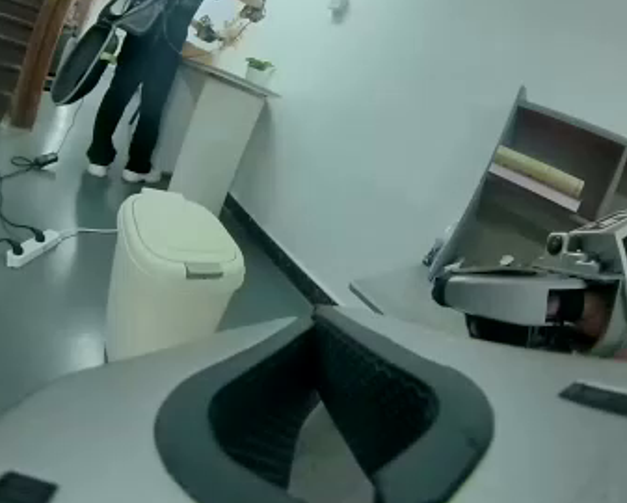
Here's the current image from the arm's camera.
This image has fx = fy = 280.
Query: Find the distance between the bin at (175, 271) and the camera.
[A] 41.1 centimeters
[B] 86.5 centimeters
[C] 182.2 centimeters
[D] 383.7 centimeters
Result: [A]
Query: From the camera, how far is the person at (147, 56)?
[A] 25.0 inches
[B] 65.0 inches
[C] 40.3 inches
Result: [C]
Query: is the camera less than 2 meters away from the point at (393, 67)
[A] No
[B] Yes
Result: [B]
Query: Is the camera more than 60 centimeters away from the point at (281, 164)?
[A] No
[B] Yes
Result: [B]
